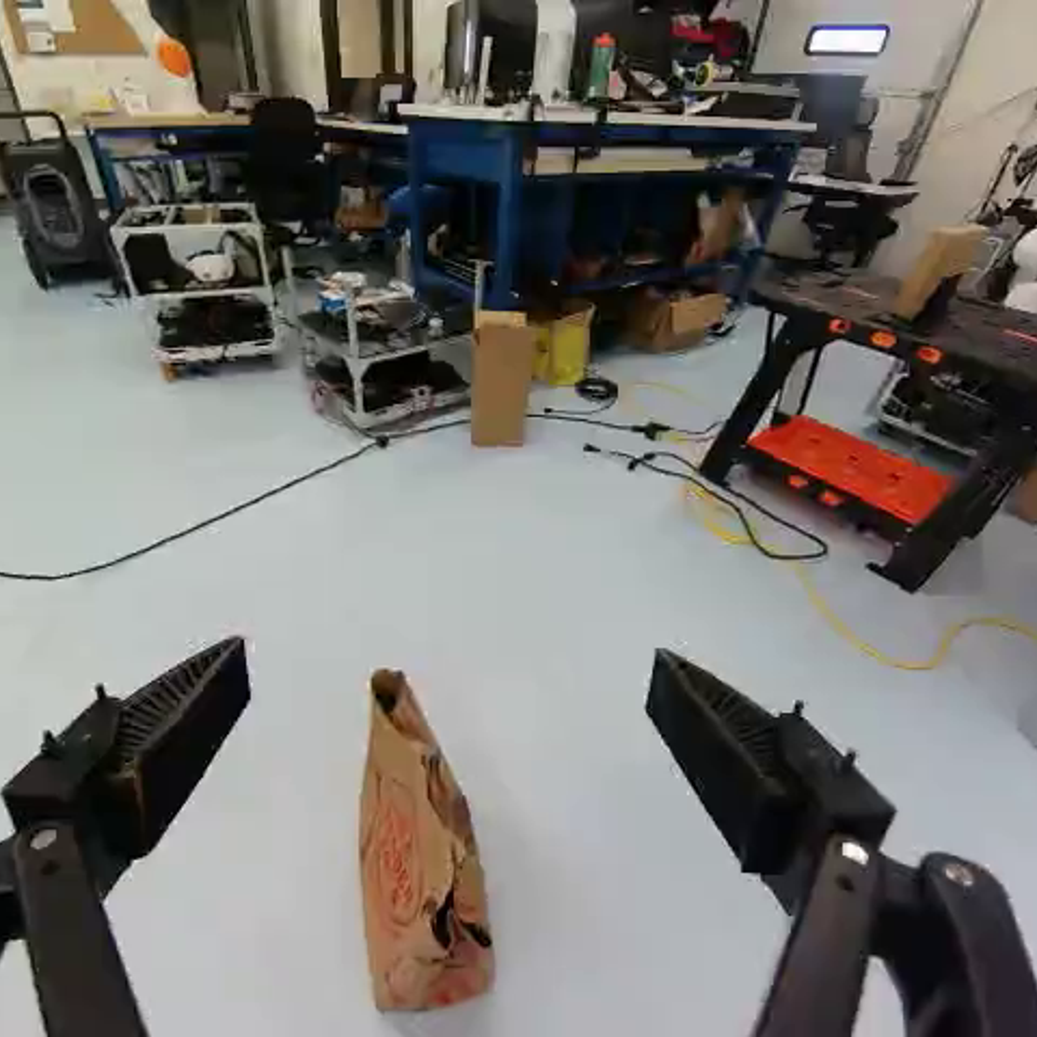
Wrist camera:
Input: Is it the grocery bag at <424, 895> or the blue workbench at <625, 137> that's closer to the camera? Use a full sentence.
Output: Between the blue workbench at <625, 137> and the grocery bag at <424, 895>, the nearer to the camera turns out to be the grocery bag.
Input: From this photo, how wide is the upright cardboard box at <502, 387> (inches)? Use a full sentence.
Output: The breadth of the upright cardboard box at <502, 387> is about 8.3 inches.
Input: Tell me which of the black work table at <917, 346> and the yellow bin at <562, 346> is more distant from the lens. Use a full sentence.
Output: When the black work table at <917, 346> and the yellow bin at <562, 346> are compared by camera distance, the farther is the yellow bin.
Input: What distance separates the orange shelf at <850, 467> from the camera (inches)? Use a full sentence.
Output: The camera is separated from the orange shelf at <850, 467> by 63.2 inches.
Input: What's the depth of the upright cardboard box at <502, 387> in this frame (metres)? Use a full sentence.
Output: The estimated depth of the upright cardboard box at <502, 387> from the camera is 1.820 metres.
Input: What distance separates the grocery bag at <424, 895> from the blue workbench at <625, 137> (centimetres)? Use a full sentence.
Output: The estimated distance from the blue workbench at <625, 137> to the grocery bag at <424, 895> is 228.5 centimetres.
